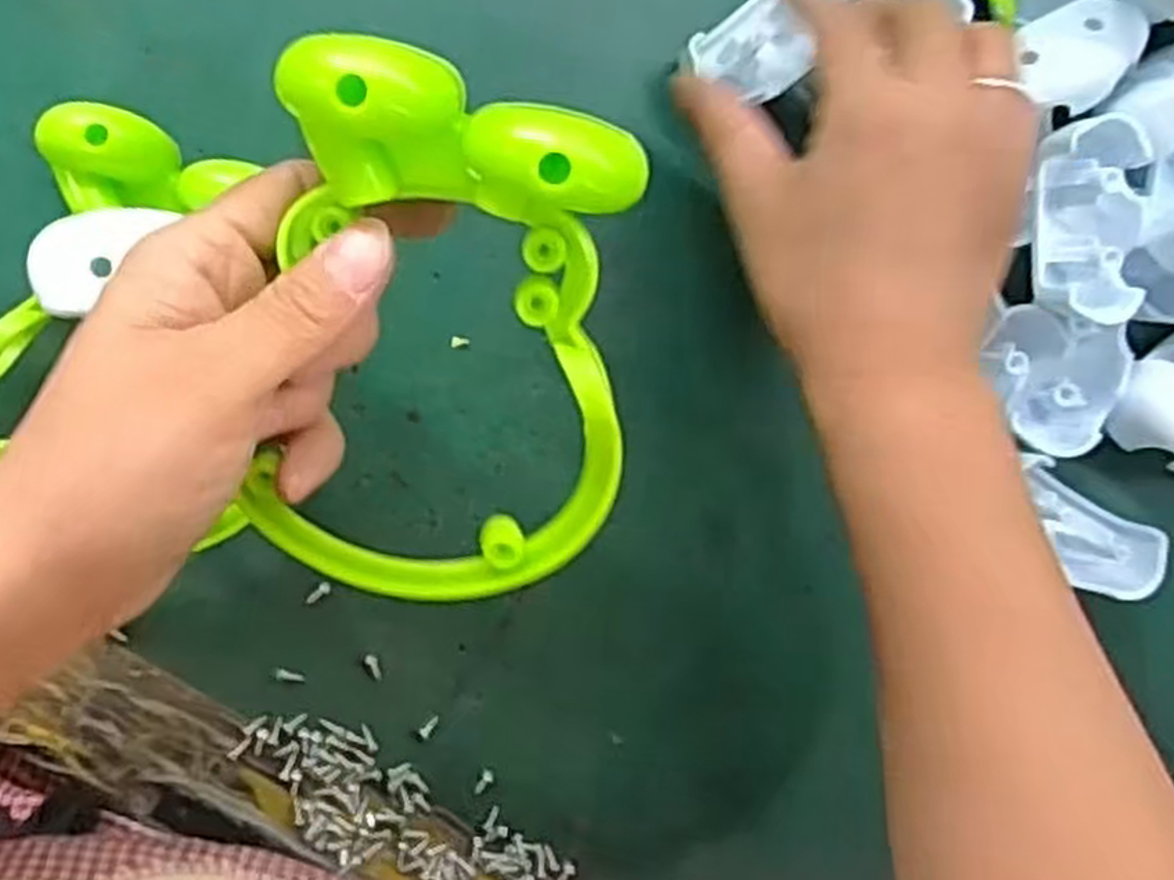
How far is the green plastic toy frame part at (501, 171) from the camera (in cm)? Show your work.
Opposite edges: (432, 52), (432, 603)
Actual size ≈ 12.7 cm
Size in the image = 603 − 52 = 551 px
Focal length ≈ 1040 px
Distance = focal length × actual size / size in the image = 1040 × 12.7 / 551 = 24.0 cm
